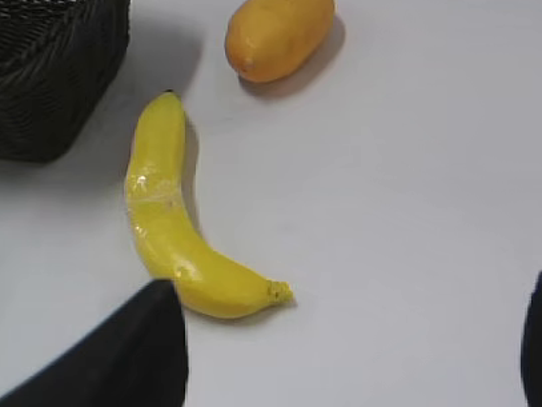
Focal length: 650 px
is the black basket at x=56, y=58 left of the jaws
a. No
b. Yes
b
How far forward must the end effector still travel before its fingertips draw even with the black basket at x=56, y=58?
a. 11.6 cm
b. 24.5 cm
b
